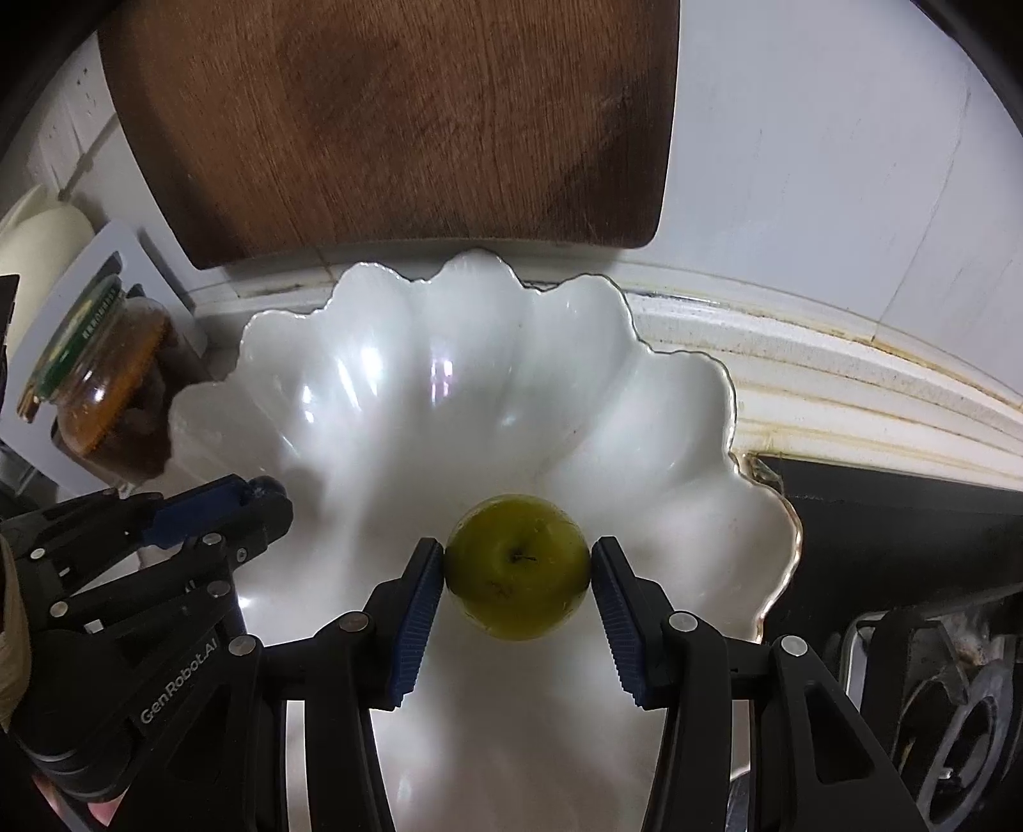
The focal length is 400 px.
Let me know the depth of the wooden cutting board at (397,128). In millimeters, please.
102 mm.
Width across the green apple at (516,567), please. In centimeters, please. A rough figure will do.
4 cm.
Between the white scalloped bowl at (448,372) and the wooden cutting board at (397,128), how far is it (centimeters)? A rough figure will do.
12 cm.
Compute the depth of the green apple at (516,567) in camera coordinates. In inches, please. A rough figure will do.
4 in.
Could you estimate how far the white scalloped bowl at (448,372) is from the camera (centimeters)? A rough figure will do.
20 cm.
